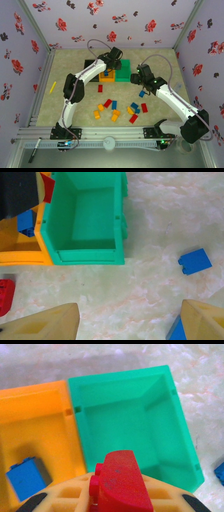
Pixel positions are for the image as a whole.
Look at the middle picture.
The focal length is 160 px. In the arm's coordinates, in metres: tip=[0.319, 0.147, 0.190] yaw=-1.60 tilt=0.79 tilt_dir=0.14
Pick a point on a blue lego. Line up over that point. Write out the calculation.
Blue lego: pixel (194, 261)
Where the gripper would land: (148, 304)
Error right in the picture ≈ 0.077 m
Error up in the picture ≈ 0.062 m
Picture right, in the arm's axes = (cos(yaw), sin(yaw)) = (cos(-1.60), sin(-1.60)) = (-0.029, -1.000)
Picture up, in the arm's axes = (-sin(yaw), cos(yaw)) = (1.000, -0.029)
Move = error right × picture right + error up × picture up = 0.077 × (-0.029, -1.000) + 0.062 × (1.000, -0.029) = (0.060, -0.079) m
Target = tip + move = (0.319, 0.147) + (0.060, -0.079) = (0.379, 0.068) m
Distance to move = √(0.060² + (-0.079)²) = 0.099 m
Already lined up (within 0.02 m)? 0.099 ≥ 0.02, so no
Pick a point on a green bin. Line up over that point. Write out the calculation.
Green bin: pixel (86, 208)
Where the gripper would land: (148, 304)
Error right in the picture ≈ -0.113 m
Error up in the picture ≈ 0.187 m
Picture right, in the arm's axes = (cos(yaw), sin(yaw)) = (cos(-1.60), sin(-1.60)) = (-0.029, -1.000)
Picture up, in the arm's axes = (-sin(yaw), cos(yaw)) = (1.000, -0.029)
Move = error right × picture right + error up × picture up = -0.113 × (-0.029, -1.000) + 0.187 × (1.000, -0.029) = (0.190, 0.108) m
Target = tip + move = (0.319, 0.147) + (0.190, 0.108) = (0.509, 0.255) m
Distance to move = √(0.190² + 0.108²) = 0.219 m
Already lined up (within 0.02 m)? 0.219 ≥ 0.02, so no
